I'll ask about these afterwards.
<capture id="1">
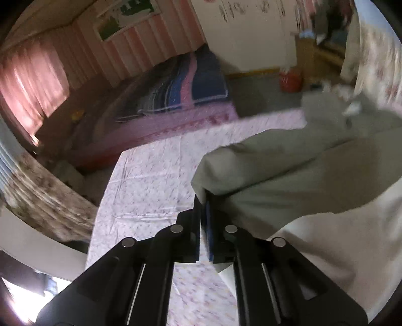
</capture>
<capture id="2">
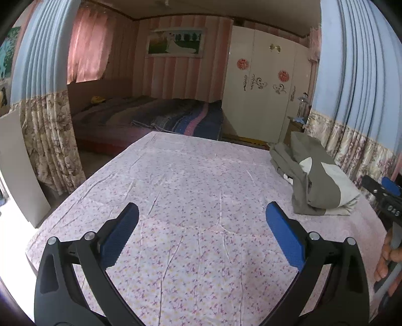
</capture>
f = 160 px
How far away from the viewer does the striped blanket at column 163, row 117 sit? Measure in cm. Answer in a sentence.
The picture puts the striped blanket at column 163, row 117 at a depth of 159 centimetres.
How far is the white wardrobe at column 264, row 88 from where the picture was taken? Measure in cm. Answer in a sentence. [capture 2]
The distance from the camera to the white wardrobe at column 264, row 88 is 235 centimetres.
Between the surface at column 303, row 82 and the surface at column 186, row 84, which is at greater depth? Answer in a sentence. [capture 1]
Of the surface at column 303, row 82 and the surface at column 186, row 84, the one with the larger depth is the surface at column 303, row 82.
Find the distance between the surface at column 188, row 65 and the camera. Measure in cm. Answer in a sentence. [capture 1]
The range from the camera to the surface at column 188, row 65 is 151 centimetres.
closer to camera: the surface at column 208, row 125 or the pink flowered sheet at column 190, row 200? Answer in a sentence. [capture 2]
Of the surface at column 208, row 125 and the pink flowered sheet at column 190, row 200, the lower depth value goes to the pink flowered sheet at column 190, row 200.
